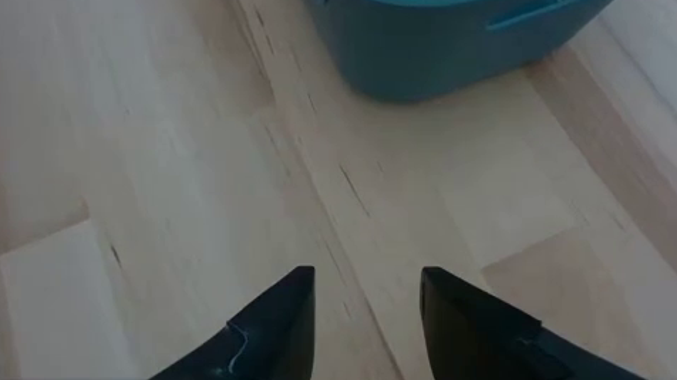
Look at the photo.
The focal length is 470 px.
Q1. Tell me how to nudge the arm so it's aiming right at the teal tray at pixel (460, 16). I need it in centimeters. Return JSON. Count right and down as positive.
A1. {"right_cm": 3.1, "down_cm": -5.9}

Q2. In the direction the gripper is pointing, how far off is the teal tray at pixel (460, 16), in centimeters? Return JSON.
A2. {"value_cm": 5.3}

